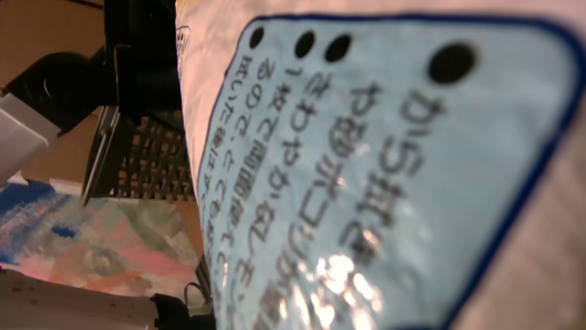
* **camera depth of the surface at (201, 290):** 60.7 centimetres.
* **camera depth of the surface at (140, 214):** 97.0 centimetres.
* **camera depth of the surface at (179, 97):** 33.3 centimetres.
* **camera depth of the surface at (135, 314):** 40.7 centimetres.
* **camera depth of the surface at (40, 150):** 26.9 centimetres.
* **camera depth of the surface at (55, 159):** 75.8 centimetres.
